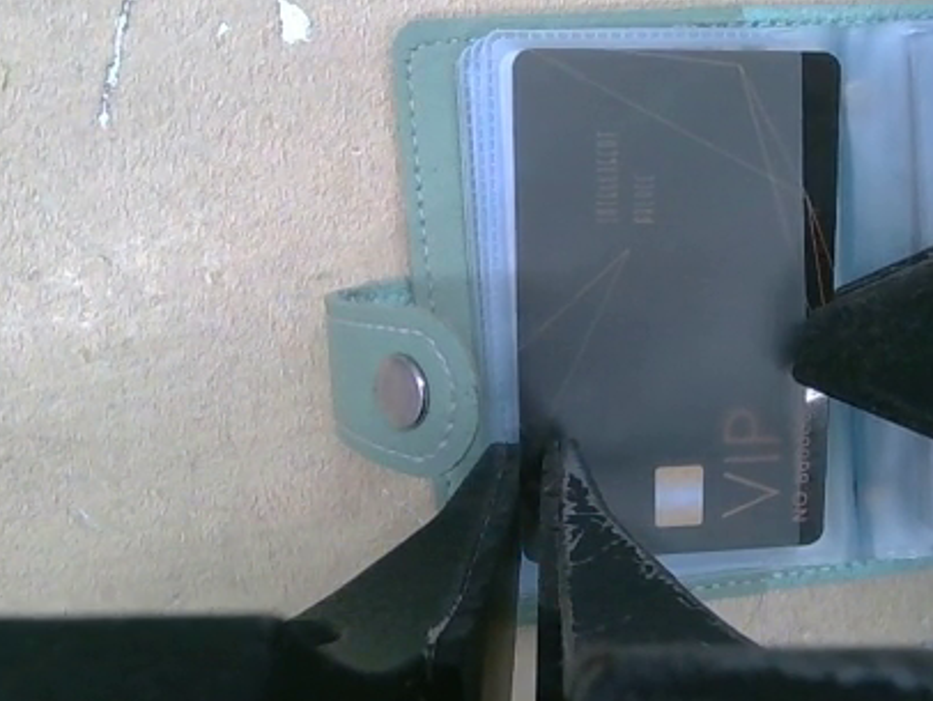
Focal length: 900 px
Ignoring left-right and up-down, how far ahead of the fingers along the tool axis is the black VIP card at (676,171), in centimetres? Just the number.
3.4
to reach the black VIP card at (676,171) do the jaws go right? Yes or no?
yes
